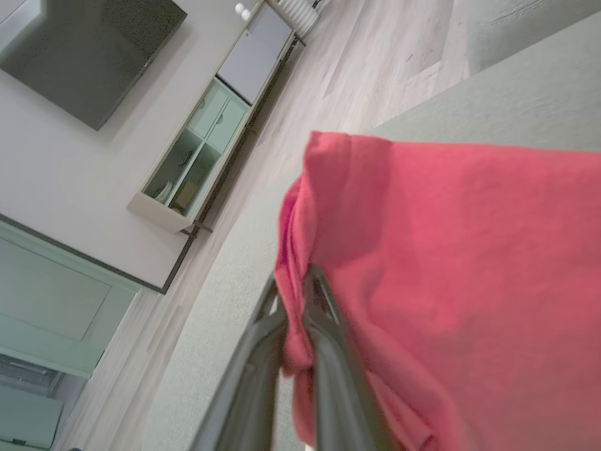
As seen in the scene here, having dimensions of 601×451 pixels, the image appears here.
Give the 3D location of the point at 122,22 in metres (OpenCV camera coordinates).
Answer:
(-1.193, -1.357, 2.093)

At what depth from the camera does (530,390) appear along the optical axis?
0.10 metres

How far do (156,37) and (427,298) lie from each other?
272.3 cm

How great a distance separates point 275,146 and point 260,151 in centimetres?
19.8

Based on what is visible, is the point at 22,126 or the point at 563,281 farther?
the point at 22,126

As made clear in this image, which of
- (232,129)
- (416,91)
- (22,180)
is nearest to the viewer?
(416,91)

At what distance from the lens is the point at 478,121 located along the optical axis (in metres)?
0.23

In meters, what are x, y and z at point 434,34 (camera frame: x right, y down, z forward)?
(0.478, -0.679, 1.146)

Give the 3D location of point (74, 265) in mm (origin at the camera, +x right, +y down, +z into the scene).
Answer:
(-1640, 291, 2159)

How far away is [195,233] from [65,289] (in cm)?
106.0

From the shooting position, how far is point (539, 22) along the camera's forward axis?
1.087ft

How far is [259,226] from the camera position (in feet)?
1.49

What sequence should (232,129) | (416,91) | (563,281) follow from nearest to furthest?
(563,281) → (416,91) → (232,129)

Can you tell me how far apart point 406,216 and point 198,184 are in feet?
7.04

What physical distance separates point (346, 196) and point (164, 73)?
2.65 metres

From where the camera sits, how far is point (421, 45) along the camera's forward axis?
3.926 ft

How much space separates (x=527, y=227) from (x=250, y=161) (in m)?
2.16

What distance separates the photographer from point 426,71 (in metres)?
1.07

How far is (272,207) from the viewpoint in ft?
1.52

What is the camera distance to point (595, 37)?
0.653 feet

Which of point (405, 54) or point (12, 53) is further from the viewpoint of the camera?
point (12, 53)

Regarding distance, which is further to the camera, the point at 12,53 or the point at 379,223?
the point at 12,53

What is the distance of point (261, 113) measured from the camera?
270.6 centimetres
